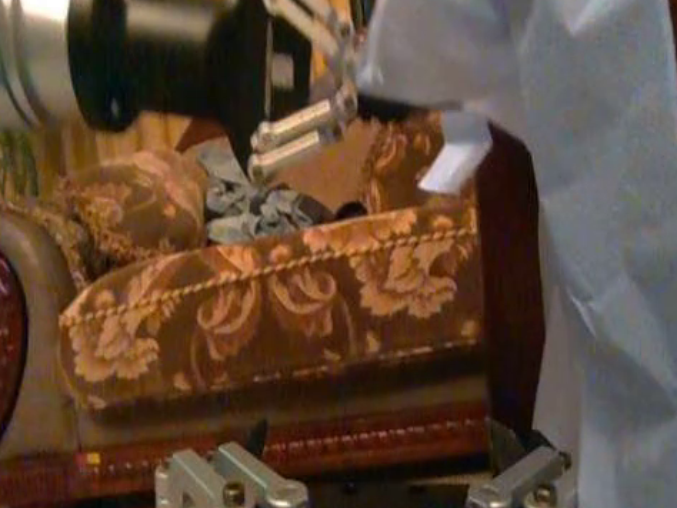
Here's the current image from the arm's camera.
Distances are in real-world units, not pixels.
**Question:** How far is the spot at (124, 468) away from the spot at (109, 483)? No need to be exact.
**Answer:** 5 centimetres

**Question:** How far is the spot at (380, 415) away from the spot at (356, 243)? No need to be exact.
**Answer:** 30 centimetres

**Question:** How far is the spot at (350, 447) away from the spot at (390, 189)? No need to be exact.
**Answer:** 69 centimetres

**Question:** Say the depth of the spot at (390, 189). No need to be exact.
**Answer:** 149 centimetres

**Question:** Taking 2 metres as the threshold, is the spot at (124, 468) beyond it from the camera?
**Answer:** No

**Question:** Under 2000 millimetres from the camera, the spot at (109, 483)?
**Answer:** Yes

